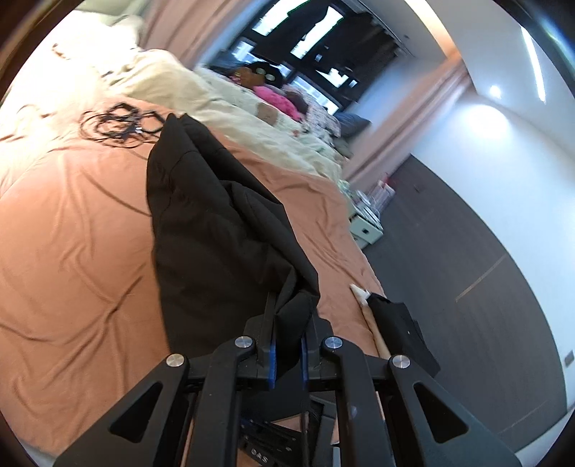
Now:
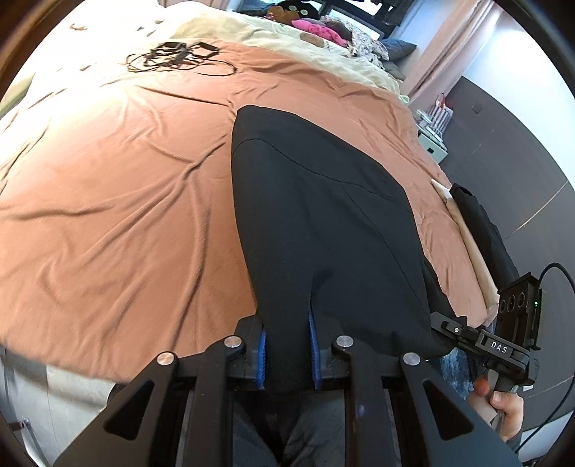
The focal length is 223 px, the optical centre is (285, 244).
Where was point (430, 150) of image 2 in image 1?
[365, 231]
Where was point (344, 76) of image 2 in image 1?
[286, 163]
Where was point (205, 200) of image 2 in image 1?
[122, 347]
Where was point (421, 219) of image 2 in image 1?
hidden
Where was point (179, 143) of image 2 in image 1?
[102, 274]
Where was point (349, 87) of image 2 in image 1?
[286, 179]
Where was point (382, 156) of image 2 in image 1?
hidden
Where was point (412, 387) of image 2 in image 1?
on the gripper
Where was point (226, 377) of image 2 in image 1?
on the gripper
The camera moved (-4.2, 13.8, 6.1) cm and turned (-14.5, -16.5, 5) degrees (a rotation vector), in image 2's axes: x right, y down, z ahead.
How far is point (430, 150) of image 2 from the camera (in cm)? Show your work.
Match in image 1: (365, 231)
Lens distortion: too large to triangulate
Estimated depth ≈ 131.0 cm
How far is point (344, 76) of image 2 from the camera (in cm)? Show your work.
Match in image 1: (286, 163)
Lens distortion: too large to triangulate
Estimated depth ≈ 76.0 cm
